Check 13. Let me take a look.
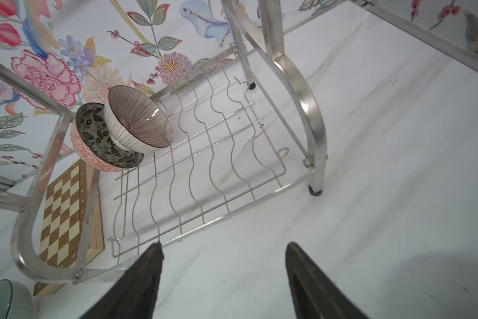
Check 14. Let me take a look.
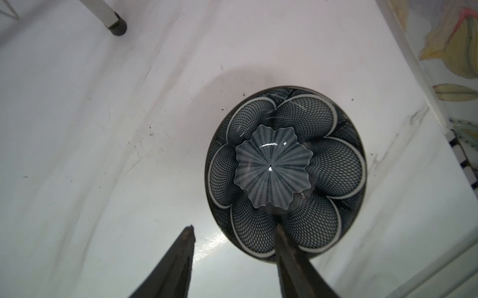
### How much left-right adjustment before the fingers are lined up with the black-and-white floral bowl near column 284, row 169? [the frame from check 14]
For the black-and-white floral bowl near column 284, row 169: 53 millimeters to the right.

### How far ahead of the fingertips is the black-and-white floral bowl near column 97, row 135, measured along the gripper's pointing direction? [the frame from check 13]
237 millimeters forward.

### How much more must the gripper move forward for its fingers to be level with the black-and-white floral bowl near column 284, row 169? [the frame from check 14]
Something like 73 millimeters.

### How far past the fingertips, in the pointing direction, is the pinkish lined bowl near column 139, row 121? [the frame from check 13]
254 millimeters along the approach axis.

